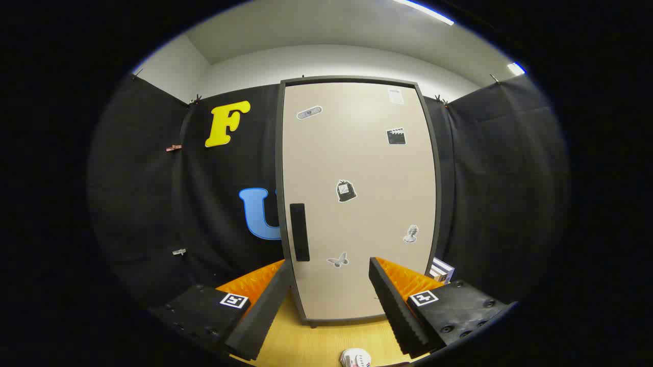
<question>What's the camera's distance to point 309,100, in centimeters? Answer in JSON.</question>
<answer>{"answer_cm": 32.8}</answer>
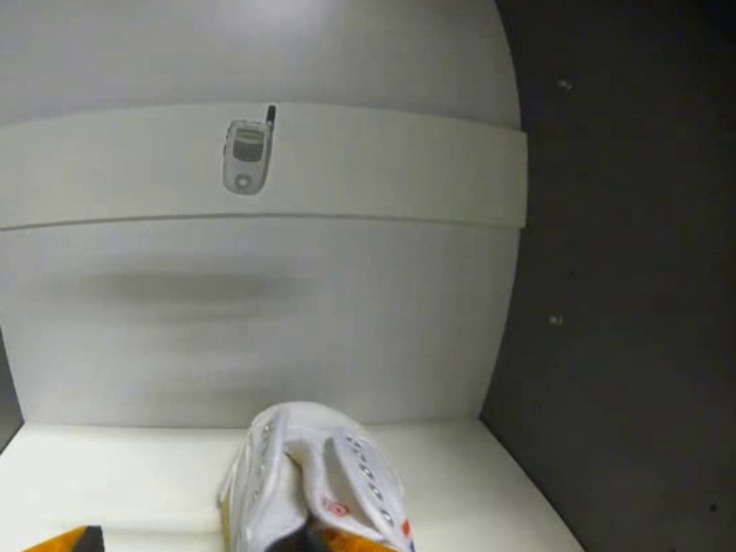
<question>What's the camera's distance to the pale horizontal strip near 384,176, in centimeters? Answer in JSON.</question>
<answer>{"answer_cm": 25.0}</answer>
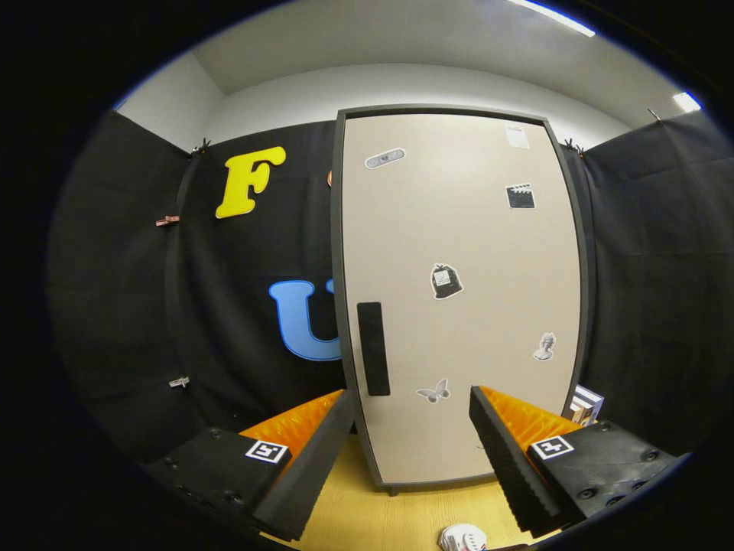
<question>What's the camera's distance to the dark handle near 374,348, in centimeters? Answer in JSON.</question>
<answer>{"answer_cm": 31.1}</answer>
